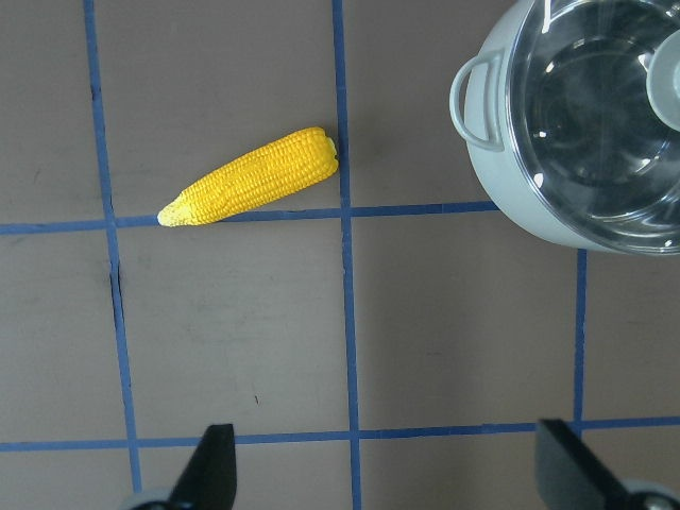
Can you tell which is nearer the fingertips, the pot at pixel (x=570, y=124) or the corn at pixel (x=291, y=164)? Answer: I'd say the corn.
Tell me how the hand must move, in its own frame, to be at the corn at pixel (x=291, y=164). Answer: You'd move 5.9 cm left, 11.1 cm up and 29.9 cm forward.
